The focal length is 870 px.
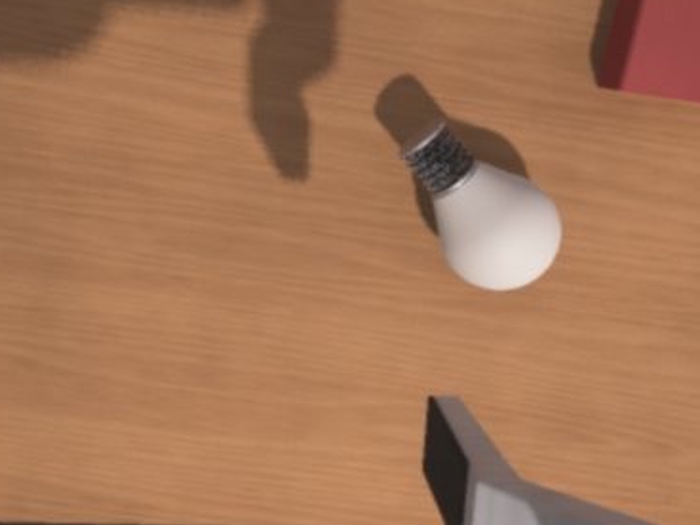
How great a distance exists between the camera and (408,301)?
23.8 cm

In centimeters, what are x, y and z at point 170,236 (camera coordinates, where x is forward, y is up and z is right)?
(22.6, 0.7, -4.7)

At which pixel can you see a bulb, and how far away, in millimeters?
[484,212], 207 millimeters

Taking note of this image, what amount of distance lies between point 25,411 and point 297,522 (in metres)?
0.08

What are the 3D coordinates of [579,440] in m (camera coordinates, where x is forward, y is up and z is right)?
(0.254, -0.049, 0.063)

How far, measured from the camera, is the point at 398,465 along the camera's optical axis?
0.25 m

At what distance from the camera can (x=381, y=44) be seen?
0.720 ft

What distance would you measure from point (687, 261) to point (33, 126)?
17.5 centimetres

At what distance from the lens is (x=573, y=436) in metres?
0.25

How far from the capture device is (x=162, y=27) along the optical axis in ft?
0.69

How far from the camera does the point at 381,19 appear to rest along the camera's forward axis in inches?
8.58

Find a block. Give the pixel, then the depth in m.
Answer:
(674, 40), 0.213 m

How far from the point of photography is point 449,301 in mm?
239

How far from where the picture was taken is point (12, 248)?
0.727 ft

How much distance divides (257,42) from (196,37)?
1.5cm
